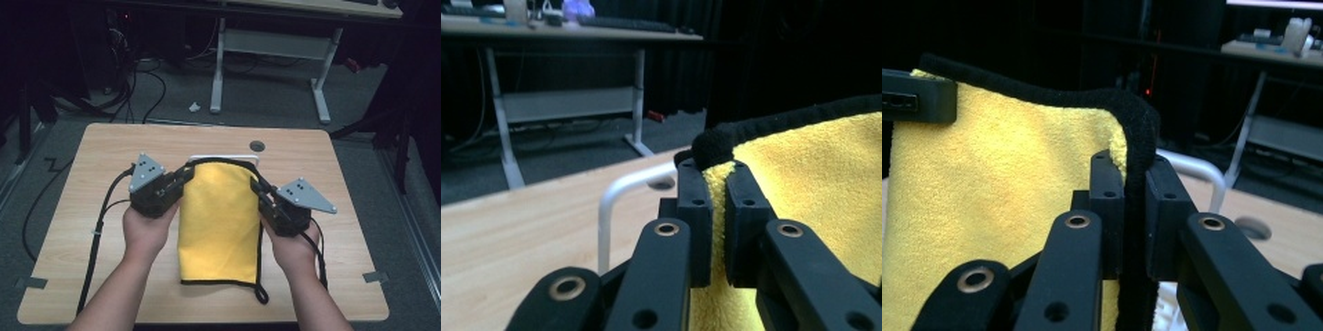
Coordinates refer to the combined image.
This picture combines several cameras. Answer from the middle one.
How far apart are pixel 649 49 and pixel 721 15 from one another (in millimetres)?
439

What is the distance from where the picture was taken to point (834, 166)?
13.5 cm

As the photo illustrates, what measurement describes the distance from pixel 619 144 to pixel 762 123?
6.170 feet

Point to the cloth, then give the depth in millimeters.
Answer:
(836,200), 138 millimeters

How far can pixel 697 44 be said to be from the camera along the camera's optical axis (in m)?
1.25

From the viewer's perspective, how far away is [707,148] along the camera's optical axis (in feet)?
0.34

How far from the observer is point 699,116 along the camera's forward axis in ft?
8.47

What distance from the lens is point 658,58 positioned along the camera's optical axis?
2.24 metres

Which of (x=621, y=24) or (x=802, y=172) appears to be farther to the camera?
(x=621, y=24)

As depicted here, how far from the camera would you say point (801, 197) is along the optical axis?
128mm

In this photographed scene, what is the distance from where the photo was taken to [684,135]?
2195 mm

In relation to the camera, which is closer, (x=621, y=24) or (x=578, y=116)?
(x=621, y=24)

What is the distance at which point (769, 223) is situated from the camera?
73 millimetres

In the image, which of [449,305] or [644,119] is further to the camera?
[644,119]

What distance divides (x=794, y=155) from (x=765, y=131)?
0.02m

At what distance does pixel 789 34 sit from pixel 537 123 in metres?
1.59

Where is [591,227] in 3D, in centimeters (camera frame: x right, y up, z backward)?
(-9.2, -8.2, -40.6)

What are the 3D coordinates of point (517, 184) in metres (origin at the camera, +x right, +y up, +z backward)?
(-0.680, -0.088, -1.455)
